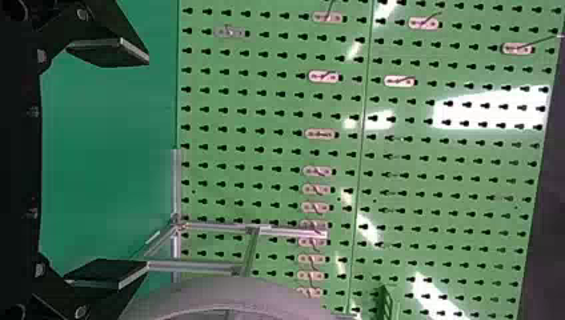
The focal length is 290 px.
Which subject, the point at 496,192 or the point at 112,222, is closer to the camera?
the point at 112,222

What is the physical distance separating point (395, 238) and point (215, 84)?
2.134 feet

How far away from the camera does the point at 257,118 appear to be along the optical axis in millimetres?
769

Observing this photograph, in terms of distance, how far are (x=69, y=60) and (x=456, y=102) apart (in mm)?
848

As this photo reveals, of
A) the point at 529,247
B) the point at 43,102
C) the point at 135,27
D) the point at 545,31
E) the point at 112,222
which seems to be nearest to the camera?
the point at 43,102

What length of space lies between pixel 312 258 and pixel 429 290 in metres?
0.355

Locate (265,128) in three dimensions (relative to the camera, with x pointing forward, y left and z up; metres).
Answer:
(0.772, 0.043, 0.090)

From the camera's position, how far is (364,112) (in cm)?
76.9

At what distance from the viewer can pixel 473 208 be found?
800 mm

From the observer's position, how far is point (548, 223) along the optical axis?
34.63 inches

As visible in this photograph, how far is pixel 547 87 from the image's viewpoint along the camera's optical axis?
76.3cm

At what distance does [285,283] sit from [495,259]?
60.3 centimetres

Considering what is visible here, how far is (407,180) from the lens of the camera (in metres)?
0.790

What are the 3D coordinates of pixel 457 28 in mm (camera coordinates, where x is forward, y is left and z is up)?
(754, -465, 353)

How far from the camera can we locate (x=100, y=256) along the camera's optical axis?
1.562 ft

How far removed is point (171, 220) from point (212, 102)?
1.101 feet

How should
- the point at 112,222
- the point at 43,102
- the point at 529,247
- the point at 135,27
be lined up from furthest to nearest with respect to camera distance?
the point at 529,247, the point at 135,27, the point at 112,222, the point at 43,102

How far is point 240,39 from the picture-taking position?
74.8 cm

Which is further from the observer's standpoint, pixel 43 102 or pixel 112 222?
pixel 112 222

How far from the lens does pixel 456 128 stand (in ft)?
2.540

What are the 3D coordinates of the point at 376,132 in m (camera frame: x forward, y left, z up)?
(0.775, -0.255, 0.079)

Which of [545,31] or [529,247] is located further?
[529,247]

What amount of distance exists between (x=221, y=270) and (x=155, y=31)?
0.528 m
